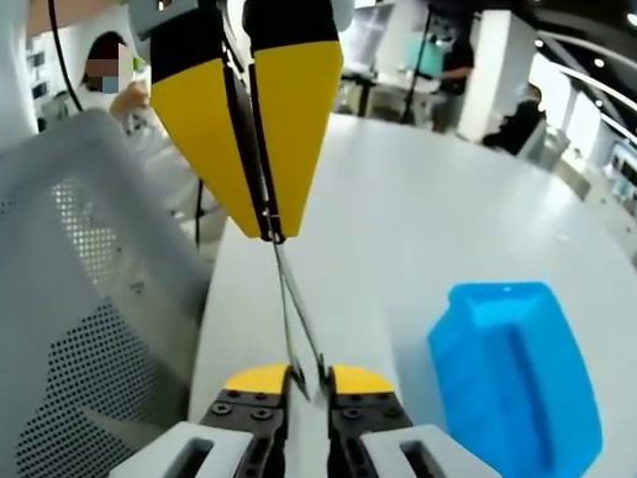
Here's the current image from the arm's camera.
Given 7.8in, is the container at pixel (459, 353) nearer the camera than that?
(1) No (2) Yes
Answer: (2) Yes
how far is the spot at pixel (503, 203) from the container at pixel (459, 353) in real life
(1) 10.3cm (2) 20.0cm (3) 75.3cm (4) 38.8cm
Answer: (4) 38.8cm
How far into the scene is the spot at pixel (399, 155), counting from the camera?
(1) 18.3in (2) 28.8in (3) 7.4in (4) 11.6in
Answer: (1) 18.3in
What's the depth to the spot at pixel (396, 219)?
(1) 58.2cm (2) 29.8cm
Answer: (2) 29.8cm
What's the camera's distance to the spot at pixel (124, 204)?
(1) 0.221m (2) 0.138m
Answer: (2) 0.138m
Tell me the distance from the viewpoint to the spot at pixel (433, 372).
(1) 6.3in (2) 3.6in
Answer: (1) 6.3in
